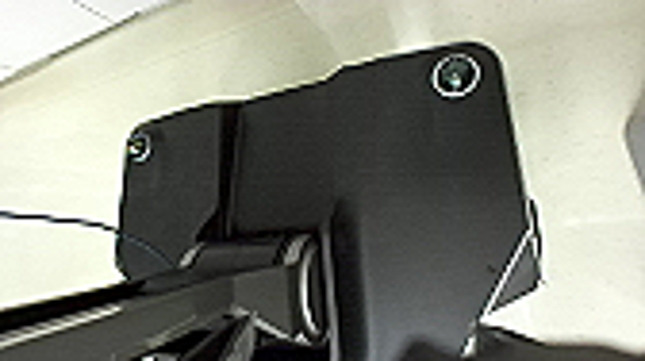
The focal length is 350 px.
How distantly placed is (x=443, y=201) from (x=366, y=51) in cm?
47.7

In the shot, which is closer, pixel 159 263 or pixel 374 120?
pixel 374 120

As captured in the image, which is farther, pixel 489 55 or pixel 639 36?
pixel 639 36

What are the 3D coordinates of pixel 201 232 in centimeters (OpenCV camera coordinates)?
(-18.6, 8.1, 53.9)

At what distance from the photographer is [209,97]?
926 mm

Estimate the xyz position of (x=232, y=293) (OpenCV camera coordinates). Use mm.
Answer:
(-75, 95, 291)

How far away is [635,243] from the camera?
570mm

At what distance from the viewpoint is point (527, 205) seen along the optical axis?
0.388m

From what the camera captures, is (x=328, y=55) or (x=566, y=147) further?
(x=328, y=55)

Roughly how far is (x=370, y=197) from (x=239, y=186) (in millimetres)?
238

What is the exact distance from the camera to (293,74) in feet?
2.745

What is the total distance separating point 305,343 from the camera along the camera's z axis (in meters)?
0.383

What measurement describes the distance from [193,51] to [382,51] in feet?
1.735

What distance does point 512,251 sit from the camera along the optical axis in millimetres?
383

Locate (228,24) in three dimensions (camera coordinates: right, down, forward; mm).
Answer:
(-247, -413, 918)

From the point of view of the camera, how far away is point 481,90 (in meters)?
0.419

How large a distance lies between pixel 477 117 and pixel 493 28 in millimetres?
370

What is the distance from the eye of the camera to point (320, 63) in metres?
0.812

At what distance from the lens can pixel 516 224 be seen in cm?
38.6

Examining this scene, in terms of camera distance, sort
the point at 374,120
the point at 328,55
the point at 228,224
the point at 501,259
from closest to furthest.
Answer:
the point at 501,259 → the point at 374,120 → the point at 228,224 → the point at 328,55

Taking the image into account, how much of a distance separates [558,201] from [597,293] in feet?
0.533

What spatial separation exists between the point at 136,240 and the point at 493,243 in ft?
1.784

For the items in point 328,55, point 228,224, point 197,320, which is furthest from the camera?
point 328,55
